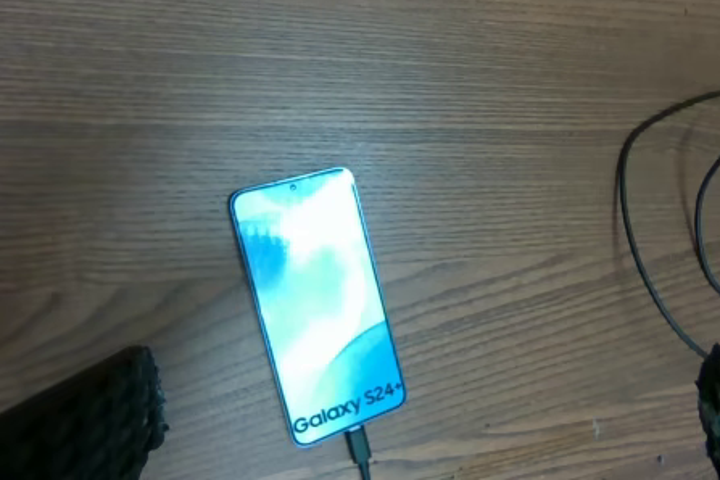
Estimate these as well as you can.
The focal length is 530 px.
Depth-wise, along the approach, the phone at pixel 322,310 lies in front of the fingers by 18 centimetres.
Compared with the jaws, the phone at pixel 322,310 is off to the left.
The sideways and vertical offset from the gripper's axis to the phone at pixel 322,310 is 5 centimetres left and 13 centimetres down.
